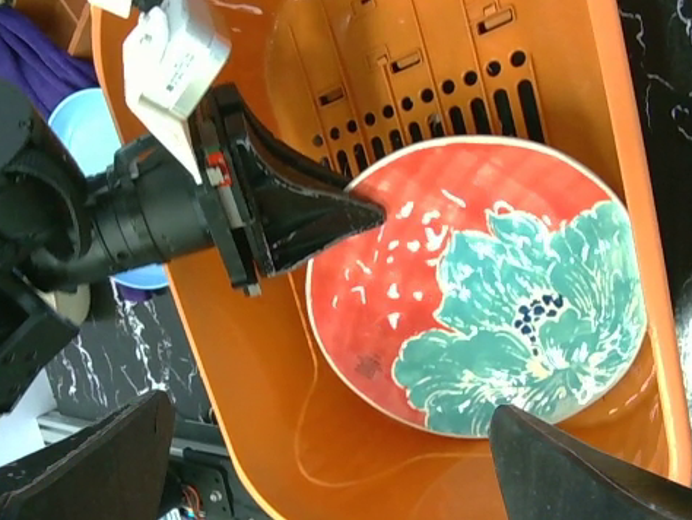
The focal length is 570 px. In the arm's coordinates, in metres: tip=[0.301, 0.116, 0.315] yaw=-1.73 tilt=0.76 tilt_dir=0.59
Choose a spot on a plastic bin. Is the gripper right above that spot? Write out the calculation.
Plastic bin: pixel (327, 53)
Where the gripper would land: (555, 249)
Error right in the picture ≈ -0.180 m
Error up in the picture ≈ 0.124 m
Picture right, in the arm's axes = (cos(yaw), sin(yaw)) = (cos(-1.73), sin(-1.73)) = (-0.159, -0.987)
Picture up, in the arm's axes = (-sin(yaw), cos(yaw)) = (0.987, -0.159)
Move = error right × picture right + error up × picture up = -0.180 × (-0.159, -0.987) + 0.124 × (0.987, -0.159) = (0.151, 0.158) m
New position = tip + move = (0.301, 0.116) + (0.151, 0.158) = (0.452, 0.274) m
Length of the move = √(0.151² + 0.158²) = 0.219 m
Lined up (within 0.02 m)? 0.219 ≥ 0.02, so no
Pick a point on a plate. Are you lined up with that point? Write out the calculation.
Plate: pixel (492, 294)
Where the gripper would land: (555, 249)
Error right in the picture ≈ -0.038 m
Error up in the picture ≈ -0.035 m
Picture right, in the arm's axes = (cos(yaw), sin(yaw)) = (cos(-1.73), sin(-1.73)) = (-0.159, -0.987)
Picture up, in the arm's axes = (-sin(yaw), cos(yaw)) = (0.987, -0.159)
Move = error right × picture right + error up × picture up = -0.038 × (-0.159, -0.987) + (-0.035) × (0.987, -0.159) = (-0.029, 0.043) m
New position = tip + move = (0.301, 0.116) + (-0.029, 0.043) = (0.272, 0.159) m
Length of the move = √((-0.029)² + 0.043²) = 0.052 m
Lined up (within 0.02 m)? 0.052 ≥ 0.02, so no
